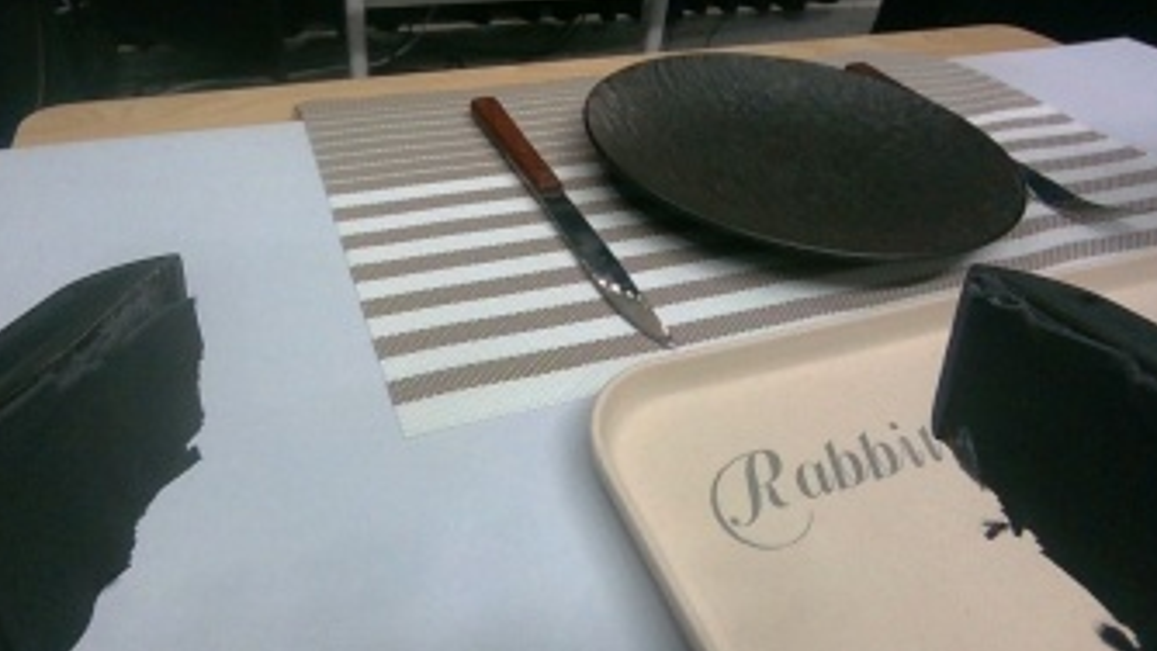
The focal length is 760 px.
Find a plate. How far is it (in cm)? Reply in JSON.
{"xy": [798, 154], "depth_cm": 38.7}
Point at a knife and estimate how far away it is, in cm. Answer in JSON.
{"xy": [611, 278], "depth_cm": 30.7}
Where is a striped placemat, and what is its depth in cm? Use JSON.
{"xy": [497, 334], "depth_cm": 27.9}
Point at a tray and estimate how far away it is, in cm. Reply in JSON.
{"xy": [843, 576], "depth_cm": 20.3}
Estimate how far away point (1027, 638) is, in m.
0.19
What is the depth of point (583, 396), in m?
0.26
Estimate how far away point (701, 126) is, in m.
0.40
